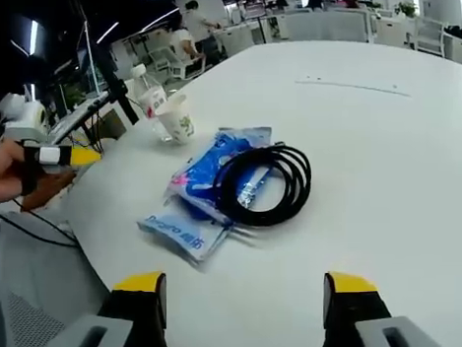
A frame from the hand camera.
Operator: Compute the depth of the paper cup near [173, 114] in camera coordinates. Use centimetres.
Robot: Estimated at 34.0 cm.
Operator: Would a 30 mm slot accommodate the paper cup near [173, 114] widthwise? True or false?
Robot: False.
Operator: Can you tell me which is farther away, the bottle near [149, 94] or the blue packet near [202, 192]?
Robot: The bottle, it's more distant.
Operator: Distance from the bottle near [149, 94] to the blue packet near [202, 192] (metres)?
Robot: Roughly 0.253 m.
